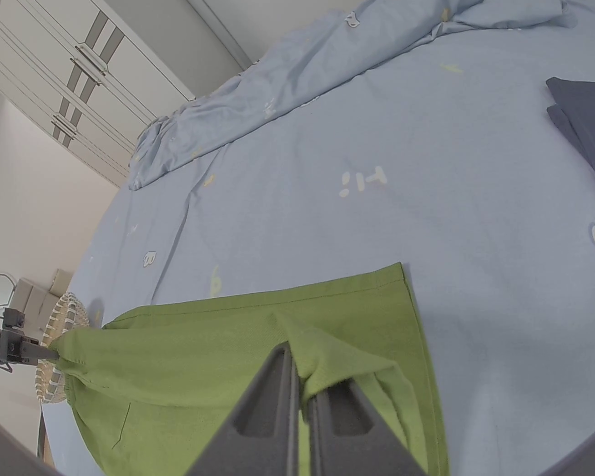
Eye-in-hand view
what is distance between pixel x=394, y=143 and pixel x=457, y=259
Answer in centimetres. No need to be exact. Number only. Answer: 14
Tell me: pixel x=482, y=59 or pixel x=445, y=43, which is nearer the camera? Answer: pixel x=482, y=59
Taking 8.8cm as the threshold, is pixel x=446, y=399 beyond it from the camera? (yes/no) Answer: yes
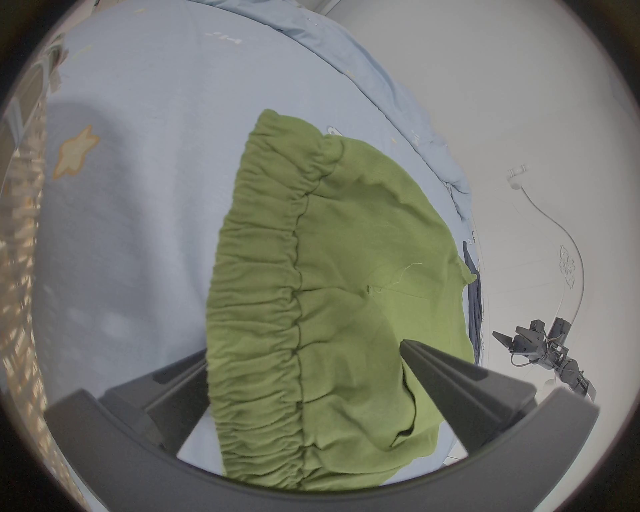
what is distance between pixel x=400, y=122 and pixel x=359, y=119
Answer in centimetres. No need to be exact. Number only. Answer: 24
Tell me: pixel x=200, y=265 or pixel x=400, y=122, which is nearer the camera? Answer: pixel x=200, y=265
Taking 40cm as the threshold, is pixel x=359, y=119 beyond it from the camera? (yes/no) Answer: no
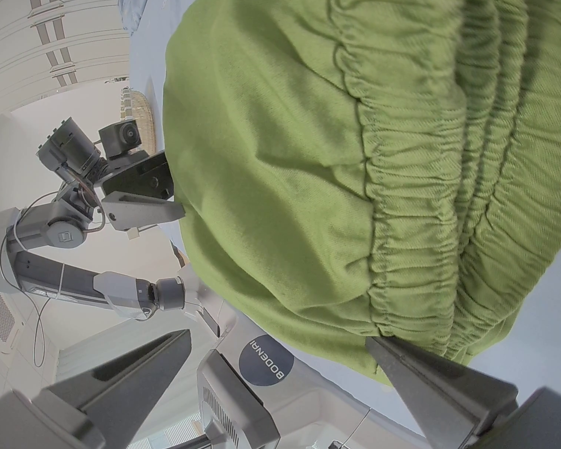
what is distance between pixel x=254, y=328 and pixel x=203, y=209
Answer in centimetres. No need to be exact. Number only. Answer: 23
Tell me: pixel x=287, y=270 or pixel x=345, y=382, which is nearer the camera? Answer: pixel x=287, y=270
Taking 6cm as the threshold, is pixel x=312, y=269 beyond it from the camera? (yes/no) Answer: yes
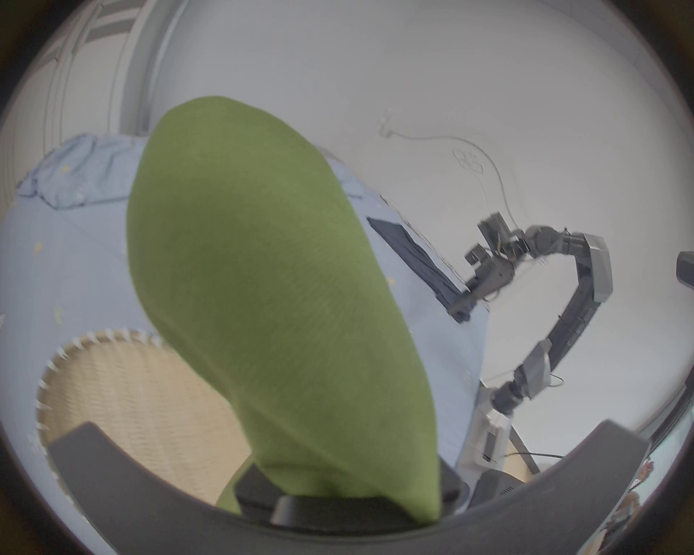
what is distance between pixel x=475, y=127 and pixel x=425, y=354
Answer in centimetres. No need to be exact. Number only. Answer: 123
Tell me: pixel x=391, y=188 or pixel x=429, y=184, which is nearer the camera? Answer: pixel x=429, y=184
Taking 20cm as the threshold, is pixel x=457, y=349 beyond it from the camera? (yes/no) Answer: yes
